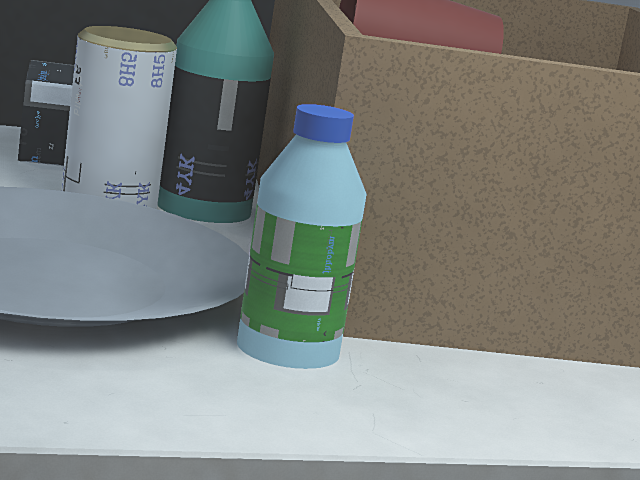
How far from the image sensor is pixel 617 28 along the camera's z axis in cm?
118.4

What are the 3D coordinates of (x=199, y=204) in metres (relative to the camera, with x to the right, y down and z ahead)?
(-0.084, -0.025, 0.996)

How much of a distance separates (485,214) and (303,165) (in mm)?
124

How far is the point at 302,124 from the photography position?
2.430 feet

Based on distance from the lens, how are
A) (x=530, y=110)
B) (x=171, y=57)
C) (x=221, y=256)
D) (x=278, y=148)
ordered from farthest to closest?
(x=278, y=148) → (x=171, y=57) → (x=221, y=256) → (x=530, y=110)

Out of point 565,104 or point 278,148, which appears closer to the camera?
point 565,104

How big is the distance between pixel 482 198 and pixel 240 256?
0.155 meters

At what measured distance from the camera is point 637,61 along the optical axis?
114.8cm

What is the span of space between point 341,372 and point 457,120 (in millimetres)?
152

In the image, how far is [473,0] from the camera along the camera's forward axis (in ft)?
3.818

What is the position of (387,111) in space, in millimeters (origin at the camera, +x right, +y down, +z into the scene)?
(37, -70, 782)

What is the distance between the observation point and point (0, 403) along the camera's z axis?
0.661 m

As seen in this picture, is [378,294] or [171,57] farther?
[171,57]

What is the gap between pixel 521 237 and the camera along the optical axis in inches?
31.97

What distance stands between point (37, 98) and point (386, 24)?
0.269 metres

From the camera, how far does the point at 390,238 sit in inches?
31.63

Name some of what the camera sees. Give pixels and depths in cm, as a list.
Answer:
- can (119, 114): 94.1 cm

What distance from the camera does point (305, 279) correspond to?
29.34 inches
